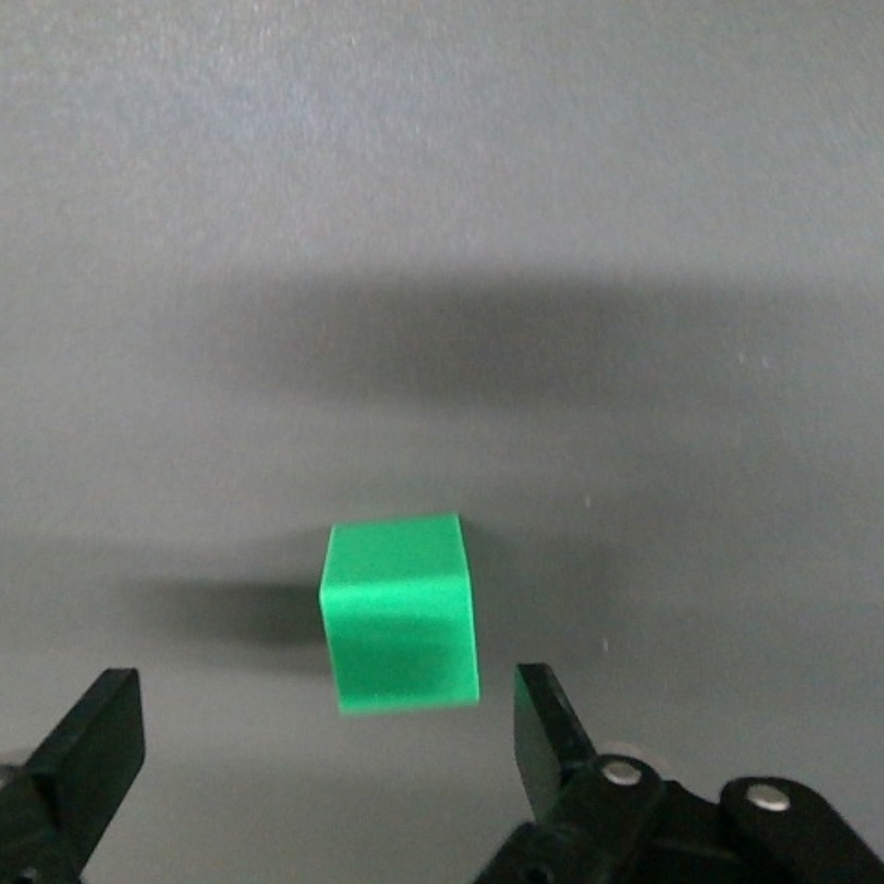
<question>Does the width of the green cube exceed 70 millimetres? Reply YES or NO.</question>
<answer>NO</answer>
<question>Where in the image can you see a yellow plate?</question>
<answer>not in frame</answer>
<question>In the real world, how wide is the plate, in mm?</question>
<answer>no plate visible</answer>
